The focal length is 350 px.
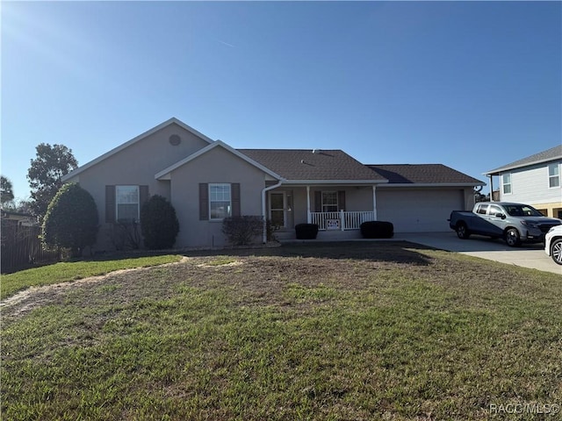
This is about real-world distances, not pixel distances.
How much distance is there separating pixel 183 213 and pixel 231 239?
2.10 m

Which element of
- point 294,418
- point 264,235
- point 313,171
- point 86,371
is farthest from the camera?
point 313,171

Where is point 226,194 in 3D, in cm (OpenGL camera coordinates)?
(-214, 64, -1398)

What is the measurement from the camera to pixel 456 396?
296cm

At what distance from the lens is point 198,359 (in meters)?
3.50

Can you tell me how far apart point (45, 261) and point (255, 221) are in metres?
7.92

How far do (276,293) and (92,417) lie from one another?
3176 millimetres

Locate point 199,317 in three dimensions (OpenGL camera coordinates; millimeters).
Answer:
(-1043, -1382, -4531)

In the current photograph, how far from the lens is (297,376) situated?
125 inches

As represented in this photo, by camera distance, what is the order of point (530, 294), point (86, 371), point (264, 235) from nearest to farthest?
point (86, 371)
point (530, 294)
point (264, 235)

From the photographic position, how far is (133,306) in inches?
198

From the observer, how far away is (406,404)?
9.34ft

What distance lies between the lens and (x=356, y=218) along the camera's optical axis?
57.3 feet

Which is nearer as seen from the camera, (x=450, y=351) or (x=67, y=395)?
(x=67, y=395)

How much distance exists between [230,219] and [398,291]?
8.71 m

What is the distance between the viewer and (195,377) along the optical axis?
319 cm

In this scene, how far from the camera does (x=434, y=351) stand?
12.0 ft

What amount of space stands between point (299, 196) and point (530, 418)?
15.9 metres

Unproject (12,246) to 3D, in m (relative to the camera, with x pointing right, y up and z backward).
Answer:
(-9.29, -1.23, -12.22)

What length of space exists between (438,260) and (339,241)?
6.21 m

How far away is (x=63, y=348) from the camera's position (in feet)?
12.3

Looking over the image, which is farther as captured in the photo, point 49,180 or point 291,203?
point 49,180
